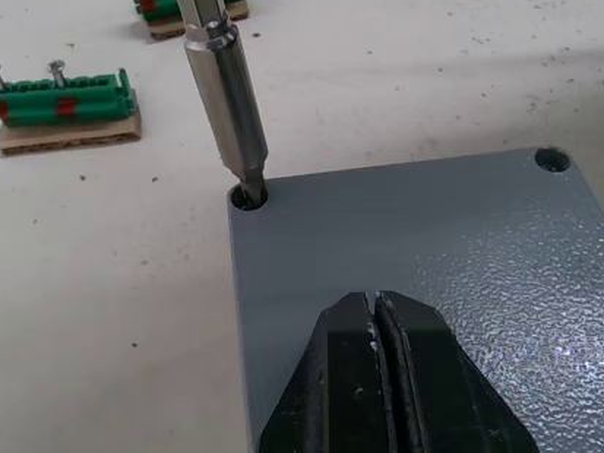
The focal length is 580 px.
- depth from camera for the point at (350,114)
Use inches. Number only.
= 8.7
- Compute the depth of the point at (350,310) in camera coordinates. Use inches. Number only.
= 3.7
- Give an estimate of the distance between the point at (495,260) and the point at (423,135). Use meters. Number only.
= 0.108
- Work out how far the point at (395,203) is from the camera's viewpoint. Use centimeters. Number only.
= 12.2
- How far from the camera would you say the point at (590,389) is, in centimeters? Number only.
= 9.5
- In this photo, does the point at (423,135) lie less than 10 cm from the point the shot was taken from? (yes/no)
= No
